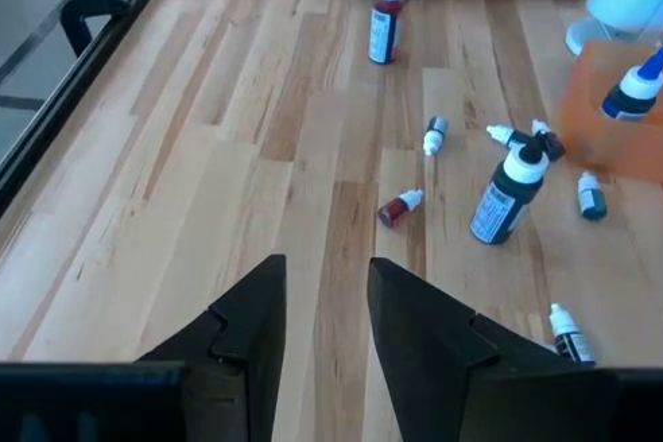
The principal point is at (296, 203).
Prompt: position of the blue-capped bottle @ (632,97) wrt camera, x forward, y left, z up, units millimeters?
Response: [362, -283, 89]

